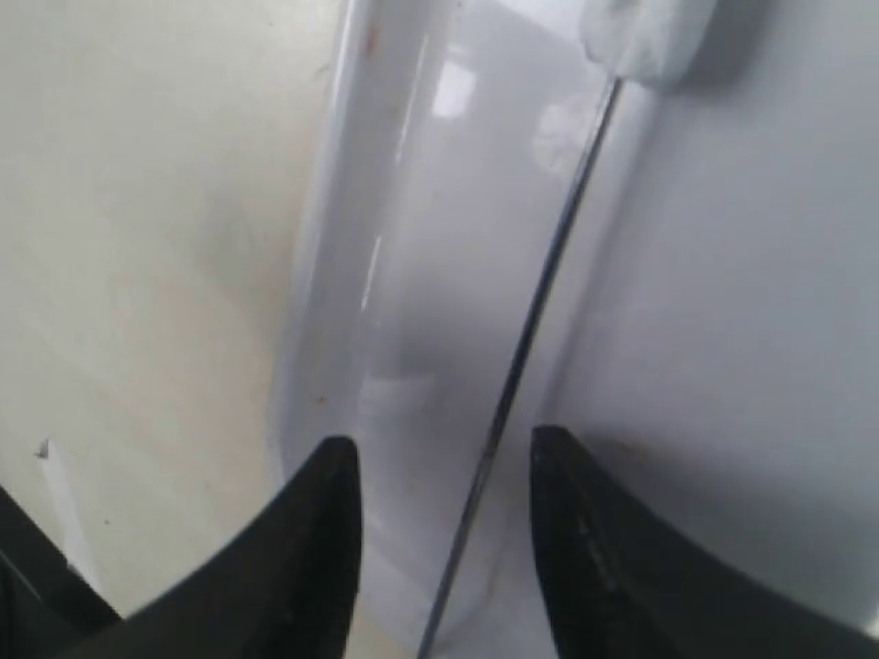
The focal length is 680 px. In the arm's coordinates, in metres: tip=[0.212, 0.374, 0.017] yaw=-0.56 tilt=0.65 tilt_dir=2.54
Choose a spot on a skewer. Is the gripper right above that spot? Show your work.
Skewer: at (523, 343)
Spot straight below the gripper: (515, 437)
Error right in the image ≈ 0.000 m
Error up in the image ≈ 0.021 m
Image right, in the arm's axes = (cos(yaw), sin(yaw)) = (cos(-0.56), sin(-0.56)) = (0.847, -0.531)
Image up, in the arm's axes = (-sin(yaw), cos(yaw)) = (0.531, 0.847)
Move = error right * image right + error up * image up = 0.000 * (0.847, -0.531) + 0.021 * (0.531, 0.847) = (0.011, 0.018) m
Target = tip + move = (0.212, 0.374) + (0.011, 0.018) = (0.223, 0.392) m
Distance to move = sqrt(0.011^2 + 0.018^2) = 0.021 m
Lined up (within 0.02 m)? 0.021 >= 0.02, so no
